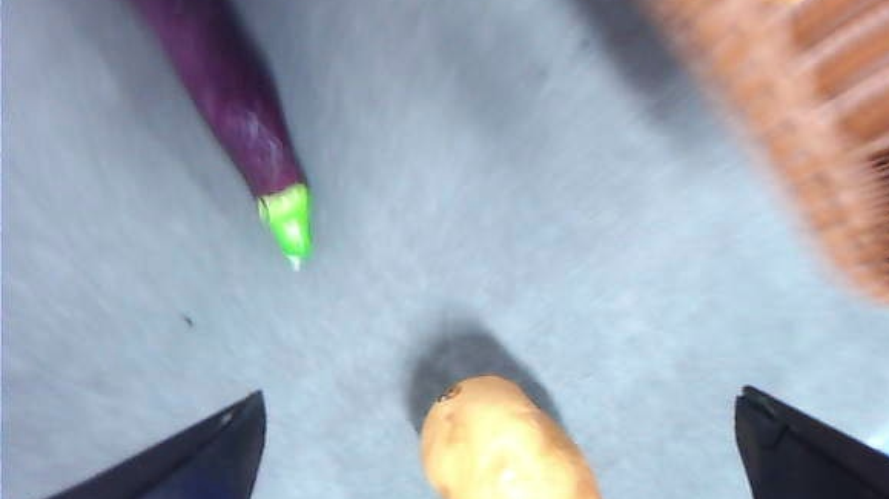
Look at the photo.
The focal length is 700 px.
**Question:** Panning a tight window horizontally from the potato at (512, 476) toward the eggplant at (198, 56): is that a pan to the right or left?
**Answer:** left

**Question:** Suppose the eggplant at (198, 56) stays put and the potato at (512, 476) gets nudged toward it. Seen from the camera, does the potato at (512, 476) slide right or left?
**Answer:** left

